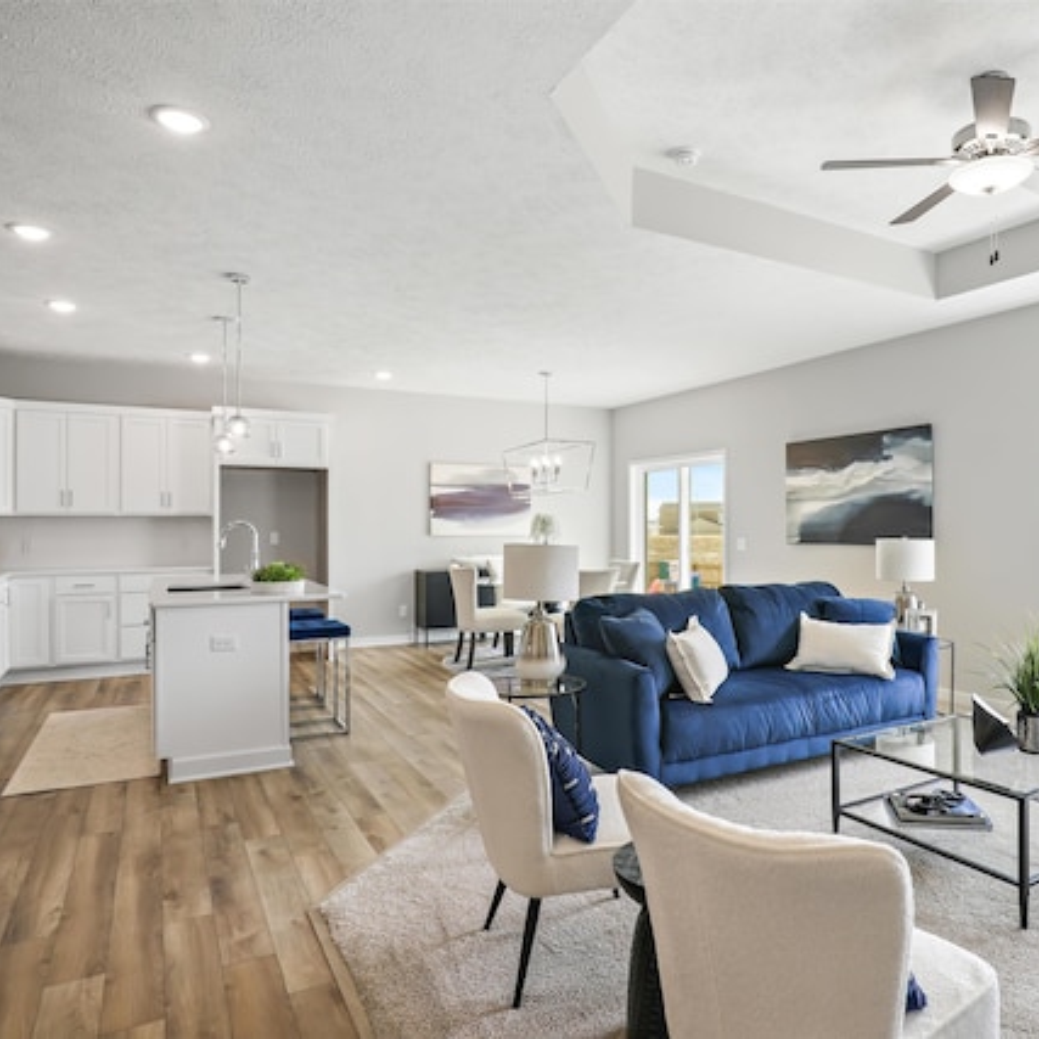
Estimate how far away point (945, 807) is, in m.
2.97
